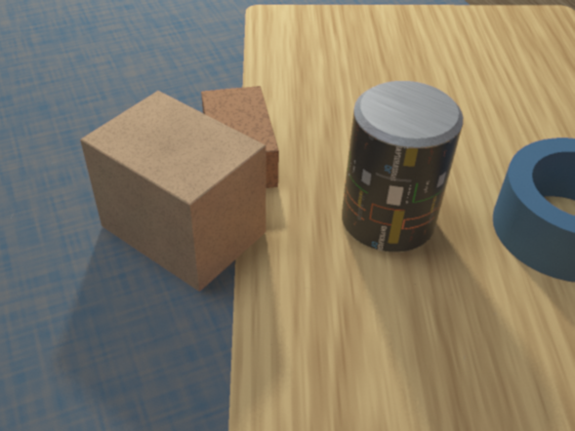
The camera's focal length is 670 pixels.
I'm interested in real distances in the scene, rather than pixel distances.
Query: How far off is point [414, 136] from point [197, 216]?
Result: Approximately 0.15 m
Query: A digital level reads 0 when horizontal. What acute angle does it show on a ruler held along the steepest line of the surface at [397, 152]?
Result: Approximately 90°
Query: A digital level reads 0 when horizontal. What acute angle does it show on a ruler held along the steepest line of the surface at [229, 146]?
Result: Approximately 0°
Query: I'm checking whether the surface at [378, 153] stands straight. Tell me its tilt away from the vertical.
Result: Approximately 0°
